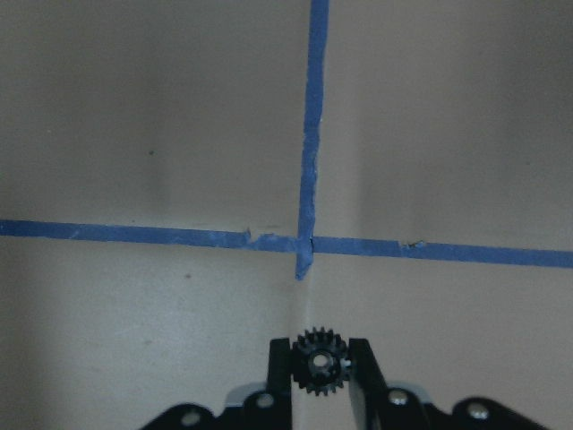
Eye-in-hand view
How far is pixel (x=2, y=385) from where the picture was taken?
approx. 27.6 centimetres
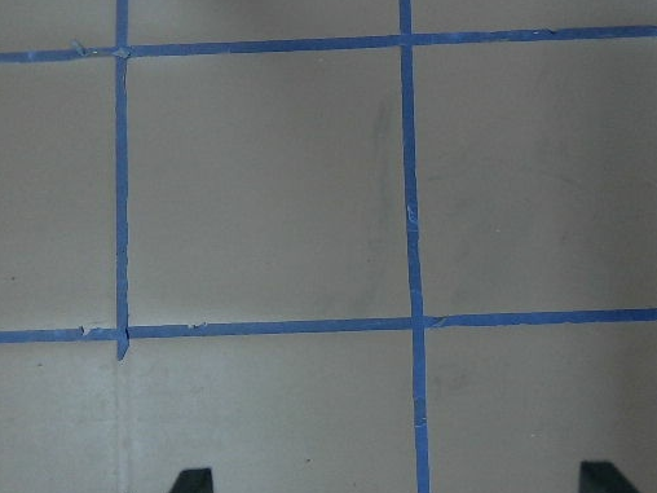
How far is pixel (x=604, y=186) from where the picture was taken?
approx. 49.8 centimetres
